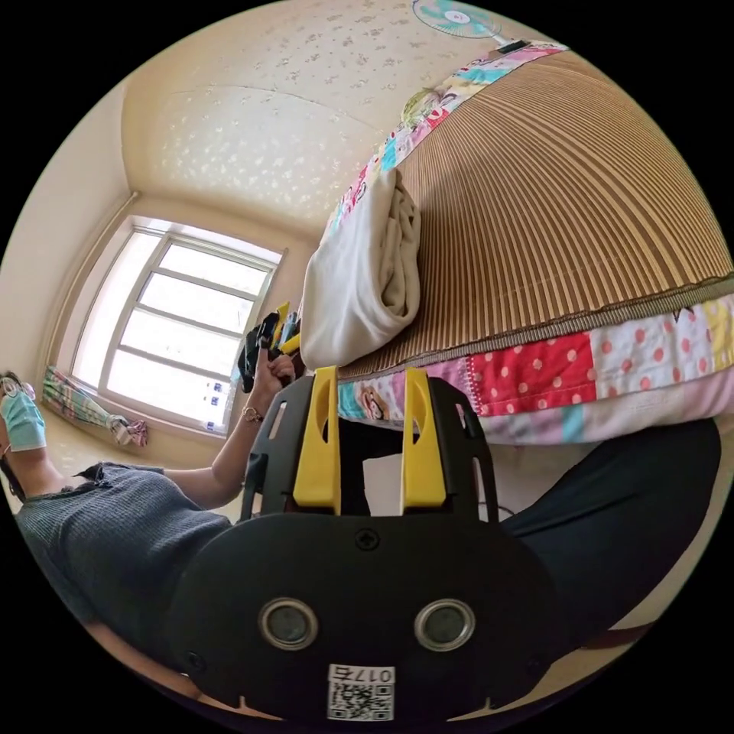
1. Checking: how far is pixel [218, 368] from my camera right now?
About 61.7 in from the camera.
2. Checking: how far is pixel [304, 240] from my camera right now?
About 75.6 in from the camera.
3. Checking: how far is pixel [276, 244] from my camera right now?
About 70.4 in from the camera.
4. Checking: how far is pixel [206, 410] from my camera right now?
About 56.5 in from the camera.
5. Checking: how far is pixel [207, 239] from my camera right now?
About 61.4 in from the camera.
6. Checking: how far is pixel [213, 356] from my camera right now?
About 61.5 in from the camera.
